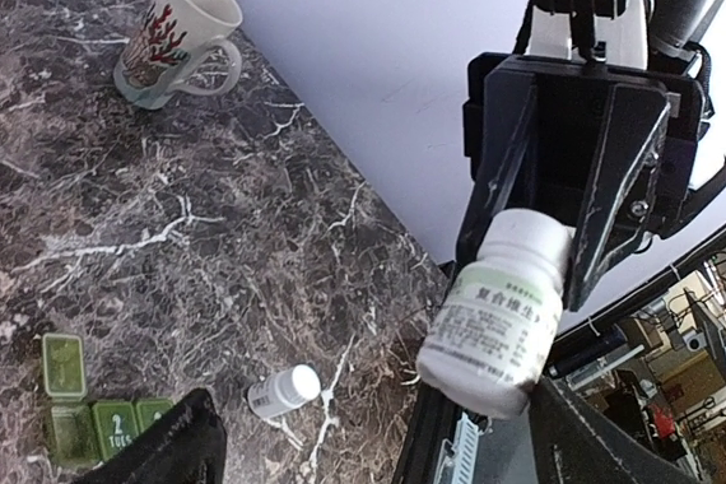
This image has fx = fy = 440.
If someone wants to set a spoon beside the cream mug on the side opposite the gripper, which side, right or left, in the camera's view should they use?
Left
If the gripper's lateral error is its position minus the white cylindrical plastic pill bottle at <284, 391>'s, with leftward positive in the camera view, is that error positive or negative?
Negative
